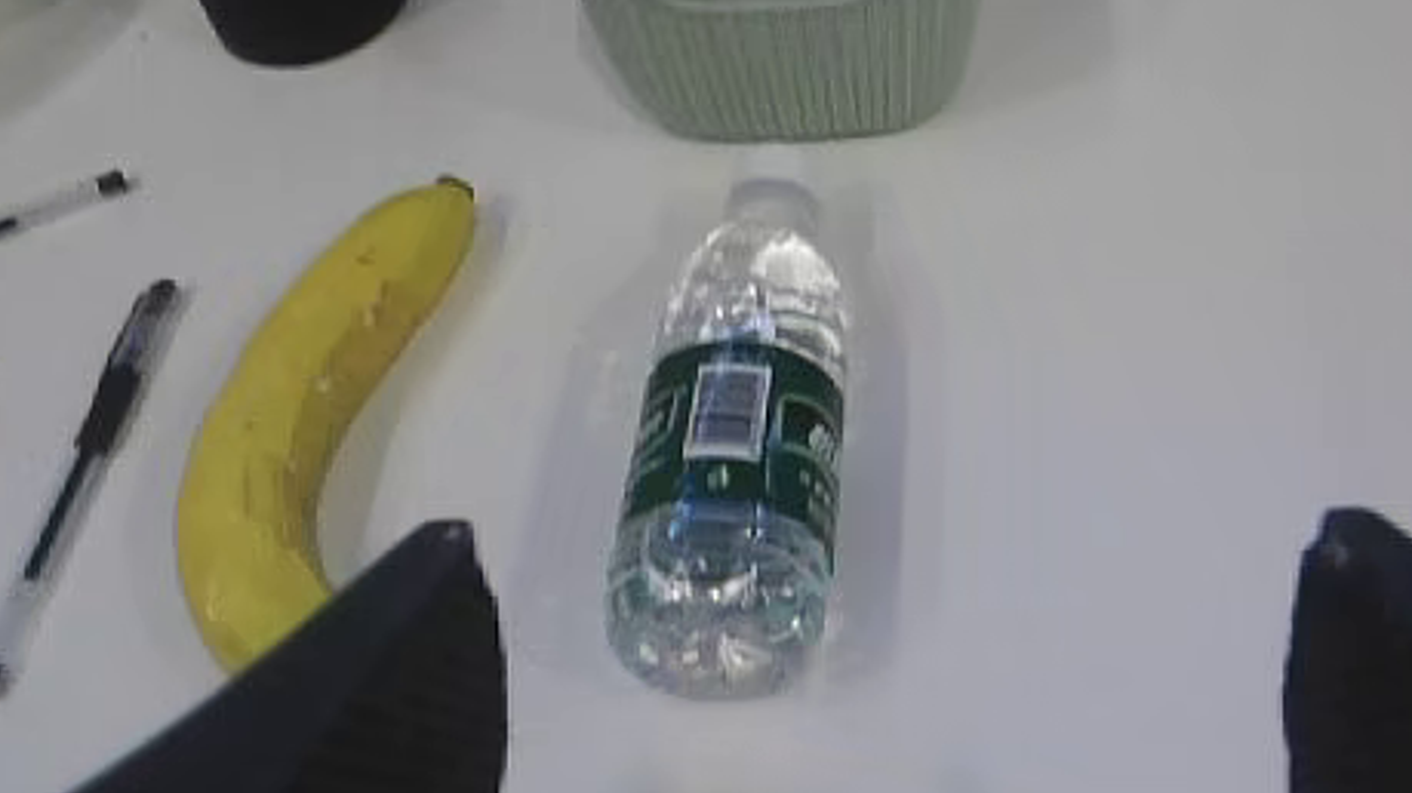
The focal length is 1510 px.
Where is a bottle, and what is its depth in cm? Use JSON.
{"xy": [718, 585], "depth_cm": 38.9}
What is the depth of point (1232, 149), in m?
0.548
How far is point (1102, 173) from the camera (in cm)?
54.5
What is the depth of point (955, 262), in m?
0.524
